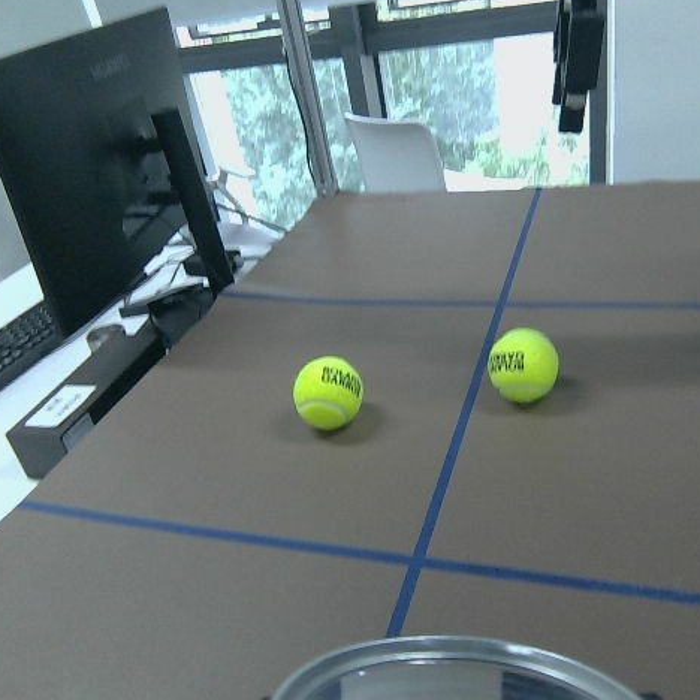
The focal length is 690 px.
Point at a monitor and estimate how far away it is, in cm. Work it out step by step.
Location: (66, 108)
Endpoints: (64, 39), (136, 282)
Apparent size = √((136 − 64)² + (282 − 39)²) = 253 px
Actual size ≈ 32.4 cm
Depth = focal length × actual size / apparent size = 690 × 32.4 / 253 = 88.4 cm
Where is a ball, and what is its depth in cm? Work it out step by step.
Location: (328, 386)
Endpoints: (328, 356), (328, 430)
Apparent size = 430 − 356 = 74 px
Actual size ≈ 7.1 cm
Depth = focal length × actual size / apparent size = 690 × 7.1 / 74 = 66.2 cm
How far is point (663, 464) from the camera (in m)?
0.590
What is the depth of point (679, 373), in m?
0.695
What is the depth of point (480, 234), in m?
1.050
